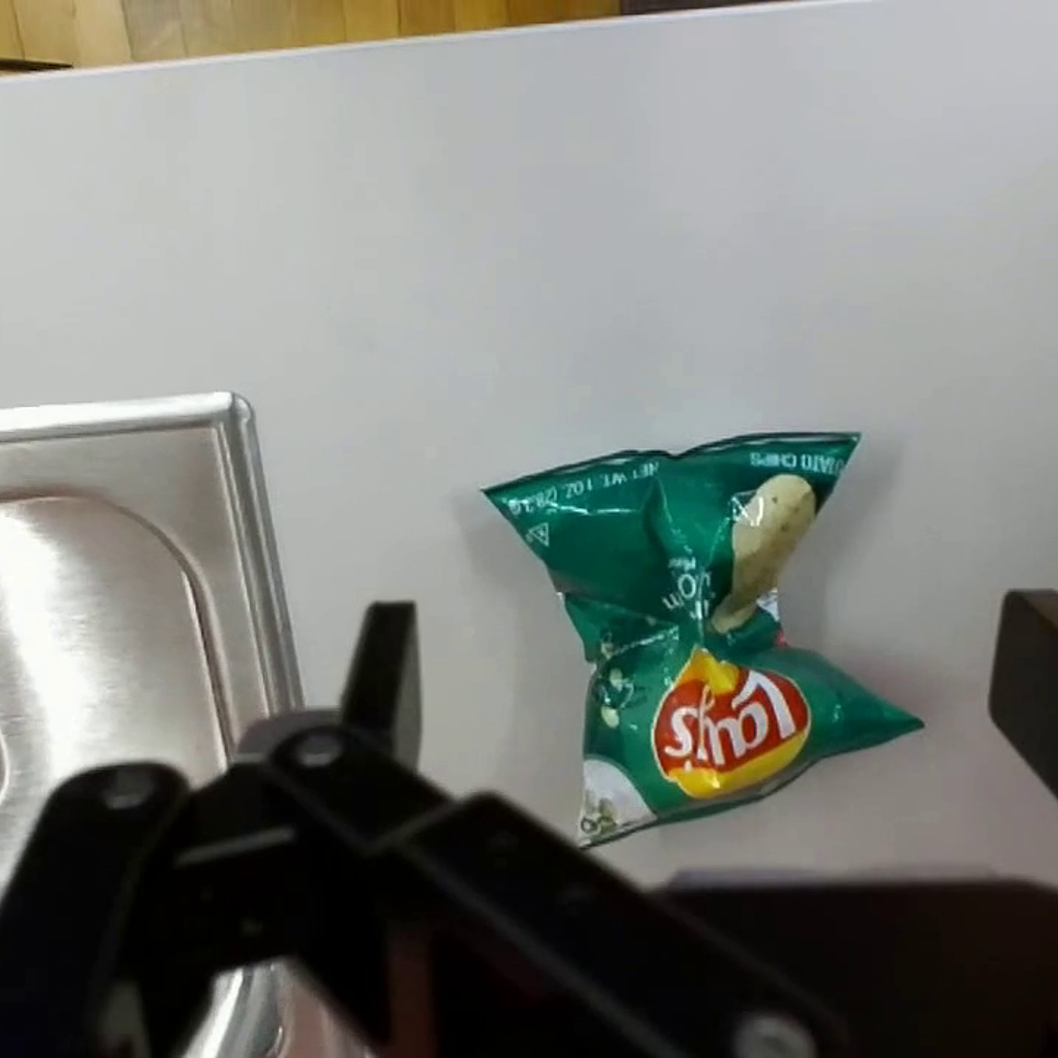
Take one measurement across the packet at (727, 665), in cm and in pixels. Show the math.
Actual size ~ 12.3 cm
Opposite edges: (668, 452), (764, 797)
Size in the image = sqrt((764 - 668)**2 + (797 - 452)**2) = 358 px
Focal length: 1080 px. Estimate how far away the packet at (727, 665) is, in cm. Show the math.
Distance = focal length * actual size / size in the image = 1080 * 12.3 / 358 = 37.1 cm
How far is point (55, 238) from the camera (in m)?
0.37
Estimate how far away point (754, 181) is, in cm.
35.9
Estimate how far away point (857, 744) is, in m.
0.37
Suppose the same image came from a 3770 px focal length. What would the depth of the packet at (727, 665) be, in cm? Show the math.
Distance = focal length * actual size / size in the image = 3770 * 12.3 / 358 = 129.5 cm
